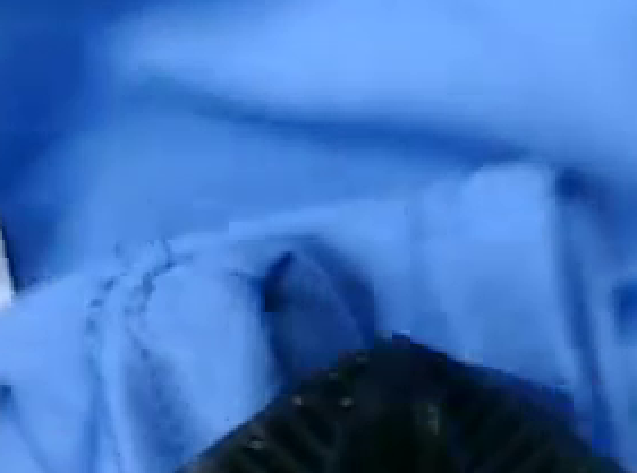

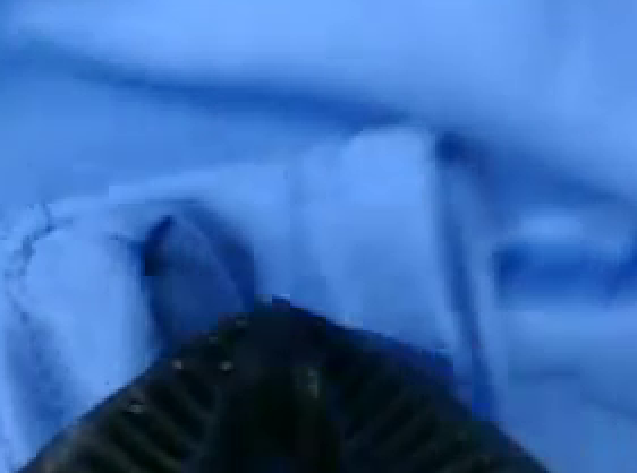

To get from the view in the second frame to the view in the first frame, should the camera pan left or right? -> Left
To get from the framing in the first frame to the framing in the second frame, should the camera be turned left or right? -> Right
